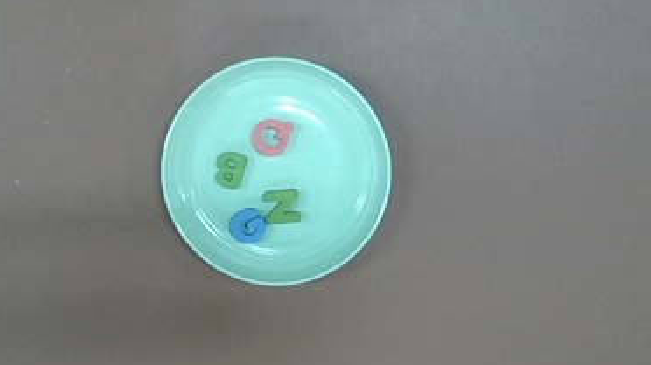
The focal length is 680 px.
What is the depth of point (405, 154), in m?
0.60
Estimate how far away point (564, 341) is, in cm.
62.7
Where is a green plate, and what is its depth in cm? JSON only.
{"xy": [277, 161], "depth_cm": 60.3}
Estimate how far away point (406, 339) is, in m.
0.63
